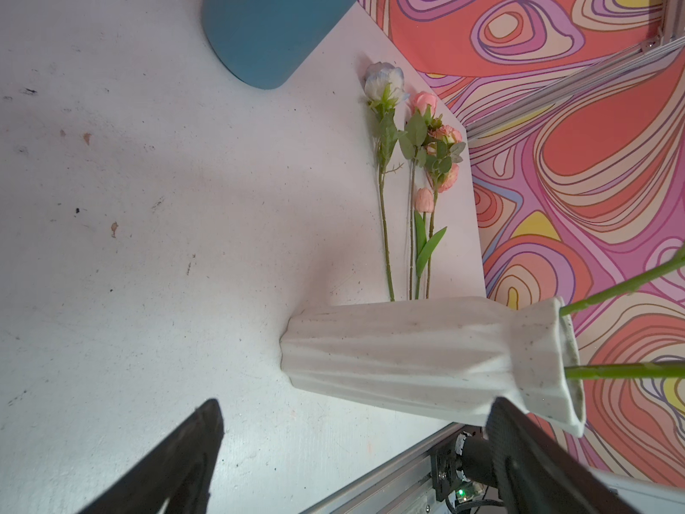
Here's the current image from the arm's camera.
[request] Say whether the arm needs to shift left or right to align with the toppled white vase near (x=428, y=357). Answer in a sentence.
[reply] The lateral correction needed for the toppled white vase near (x=428, y=357) is to the right.
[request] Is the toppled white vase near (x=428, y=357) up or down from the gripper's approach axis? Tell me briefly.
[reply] Shift down.
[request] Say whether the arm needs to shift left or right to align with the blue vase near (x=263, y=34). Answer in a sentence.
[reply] The lateral correction needed for the blue vase near (x=263, y=34) is to the left.
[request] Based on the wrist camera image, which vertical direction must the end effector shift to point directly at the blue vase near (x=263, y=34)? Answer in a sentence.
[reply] Pointing the TCP at the blue vase near (x=263, y=34) means moving it in the image up.
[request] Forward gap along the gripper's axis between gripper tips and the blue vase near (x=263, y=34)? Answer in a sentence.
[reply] Measured along the approach axis, the fingertips are short of the blue vase near (x=263, y=34) by 0.257 m.
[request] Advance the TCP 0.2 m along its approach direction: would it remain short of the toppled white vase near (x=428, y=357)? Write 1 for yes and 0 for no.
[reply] 0
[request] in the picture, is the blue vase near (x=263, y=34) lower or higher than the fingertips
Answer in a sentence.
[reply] The blue vase near (x=263, y=34) is higher in the picture.
